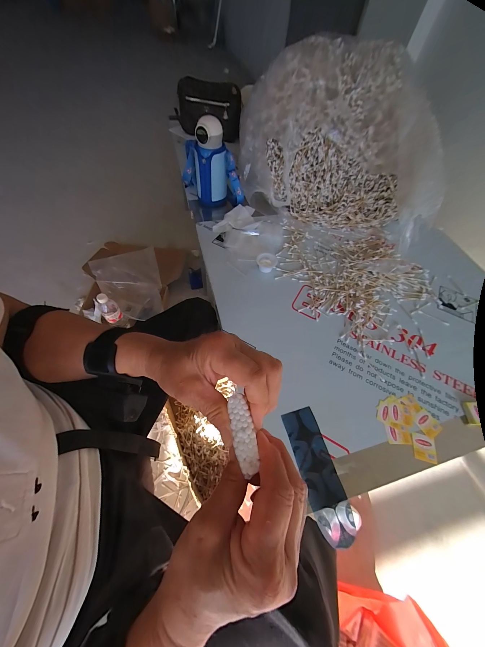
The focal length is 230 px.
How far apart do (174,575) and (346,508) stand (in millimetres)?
321

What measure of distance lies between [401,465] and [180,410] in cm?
65.5

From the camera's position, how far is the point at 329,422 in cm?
41.9

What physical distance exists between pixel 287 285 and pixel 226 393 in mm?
487

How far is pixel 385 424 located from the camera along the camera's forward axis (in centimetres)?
42.3

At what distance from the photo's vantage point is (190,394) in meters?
0.19

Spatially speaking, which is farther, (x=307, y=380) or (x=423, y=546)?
(x=423, y=546)

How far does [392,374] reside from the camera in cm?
47.7

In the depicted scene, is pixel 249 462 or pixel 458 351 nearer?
pixel 249 462

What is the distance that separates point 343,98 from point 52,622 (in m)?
1.01

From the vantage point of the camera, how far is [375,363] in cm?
48.7

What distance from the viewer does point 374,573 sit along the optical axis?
652 millimetres

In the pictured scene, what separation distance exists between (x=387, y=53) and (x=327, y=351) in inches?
30.26

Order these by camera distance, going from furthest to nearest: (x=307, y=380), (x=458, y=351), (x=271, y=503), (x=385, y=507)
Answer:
(x=385, y=507) → (x=458, y=351) → (x=307, y=380) → (x=271, y=503)

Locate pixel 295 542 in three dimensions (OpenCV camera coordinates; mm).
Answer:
(34, 139, 145)

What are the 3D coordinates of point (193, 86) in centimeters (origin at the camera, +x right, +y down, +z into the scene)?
(-18.2, -87.8, 84.4)

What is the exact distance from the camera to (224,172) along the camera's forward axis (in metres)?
0.67

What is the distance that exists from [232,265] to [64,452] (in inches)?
19.18

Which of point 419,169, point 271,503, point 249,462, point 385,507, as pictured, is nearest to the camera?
point 271,503

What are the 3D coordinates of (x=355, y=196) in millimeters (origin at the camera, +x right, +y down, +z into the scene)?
(348, -391, 700)

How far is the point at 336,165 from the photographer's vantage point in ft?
2.18

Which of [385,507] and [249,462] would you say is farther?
[385,507]

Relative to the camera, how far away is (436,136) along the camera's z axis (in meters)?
0.60
